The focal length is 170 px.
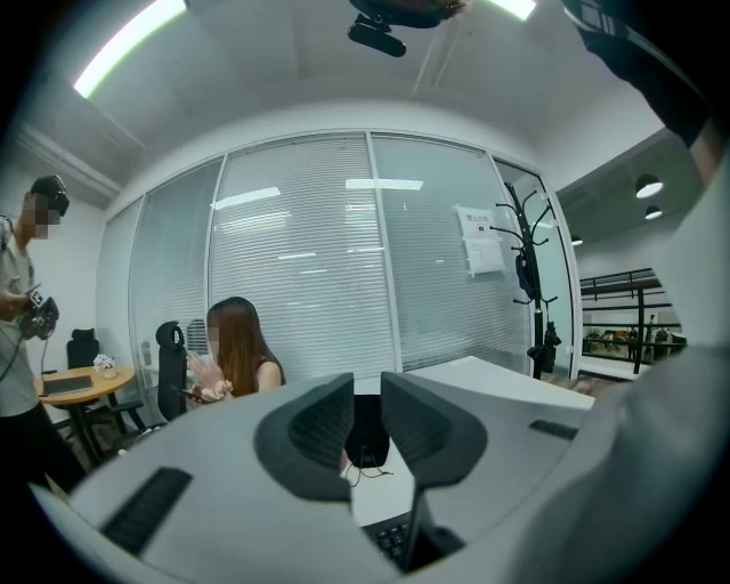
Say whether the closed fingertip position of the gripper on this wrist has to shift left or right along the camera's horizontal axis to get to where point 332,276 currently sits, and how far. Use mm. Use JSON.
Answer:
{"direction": "left", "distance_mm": 167}

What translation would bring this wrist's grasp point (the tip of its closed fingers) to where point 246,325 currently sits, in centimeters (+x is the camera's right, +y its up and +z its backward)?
(-47.2, -7.9, -49.5)

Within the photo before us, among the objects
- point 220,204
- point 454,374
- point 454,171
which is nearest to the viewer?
point 454,374

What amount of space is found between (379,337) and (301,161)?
115.5 cm

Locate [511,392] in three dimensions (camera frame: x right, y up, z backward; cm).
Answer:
(54.0, -36.7, -45.9)

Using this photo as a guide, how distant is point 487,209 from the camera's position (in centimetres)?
97.7

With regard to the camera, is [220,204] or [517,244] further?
[517,244]

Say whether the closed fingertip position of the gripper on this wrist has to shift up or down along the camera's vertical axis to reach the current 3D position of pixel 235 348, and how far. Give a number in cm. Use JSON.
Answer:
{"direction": "down", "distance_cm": 16.5}

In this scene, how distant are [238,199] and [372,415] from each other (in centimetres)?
132.1

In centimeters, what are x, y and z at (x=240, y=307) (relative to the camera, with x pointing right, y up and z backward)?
(-49.7, -6.0, -60.7)

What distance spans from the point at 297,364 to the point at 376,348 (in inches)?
16.70

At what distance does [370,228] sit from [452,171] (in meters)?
0.76

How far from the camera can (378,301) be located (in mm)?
879

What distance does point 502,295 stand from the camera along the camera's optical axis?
95.3cm

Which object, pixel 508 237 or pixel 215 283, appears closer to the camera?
pixel 215 283

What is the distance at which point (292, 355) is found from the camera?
2.713ft

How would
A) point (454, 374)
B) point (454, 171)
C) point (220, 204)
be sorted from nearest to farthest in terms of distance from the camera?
1. point (454, 374)
2. point (220, 204)
3. point (454, 171)

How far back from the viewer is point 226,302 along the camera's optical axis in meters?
0.60

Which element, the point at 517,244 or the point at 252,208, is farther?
the point at 517,244

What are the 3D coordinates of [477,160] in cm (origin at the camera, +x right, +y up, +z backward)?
(89.1, 104.0, -100.5)

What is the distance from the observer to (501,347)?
3.066 feet

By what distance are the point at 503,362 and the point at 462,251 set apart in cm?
80.1

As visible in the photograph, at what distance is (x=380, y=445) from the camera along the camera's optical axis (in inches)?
14.35

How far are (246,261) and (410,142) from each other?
52.00 inches

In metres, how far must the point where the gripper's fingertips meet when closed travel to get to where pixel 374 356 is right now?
0.80

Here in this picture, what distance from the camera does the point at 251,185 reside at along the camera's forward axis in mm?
862

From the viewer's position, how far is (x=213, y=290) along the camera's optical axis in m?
0.81
